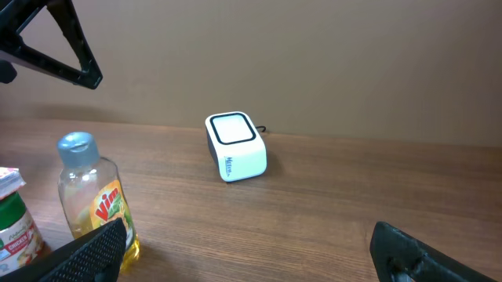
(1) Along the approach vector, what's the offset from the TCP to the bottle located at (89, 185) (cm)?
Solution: 13.0 centimetres.
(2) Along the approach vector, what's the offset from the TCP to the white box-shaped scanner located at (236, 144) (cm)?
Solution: 33.0 centimetres.
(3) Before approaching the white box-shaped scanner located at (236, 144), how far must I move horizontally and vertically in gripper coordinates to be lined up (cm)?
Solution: 2.3 centimetres left; 12.0 centimetres down.
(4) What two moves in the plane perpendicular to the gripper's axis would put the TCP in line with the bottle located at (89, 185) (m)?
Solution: 0.154 metres left; 0.069 metres down.
